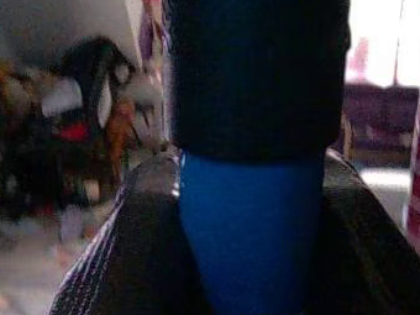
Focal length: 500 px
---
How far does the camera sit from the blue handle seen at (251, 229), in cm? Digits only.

6

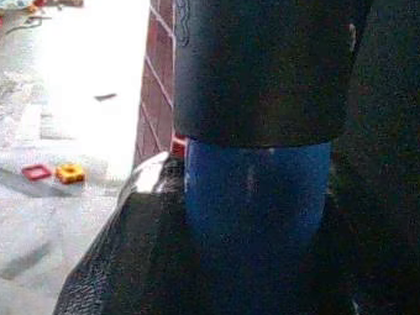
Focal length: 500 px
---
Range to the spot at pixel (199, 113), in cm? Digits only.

6

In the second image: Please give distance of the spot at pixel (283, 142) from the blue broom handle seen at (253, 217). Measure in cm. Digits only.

1

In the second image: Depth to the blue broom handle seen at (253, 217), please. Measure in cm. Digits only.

7

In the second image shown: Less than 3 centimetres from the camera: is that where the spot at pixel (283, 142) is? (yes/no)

No

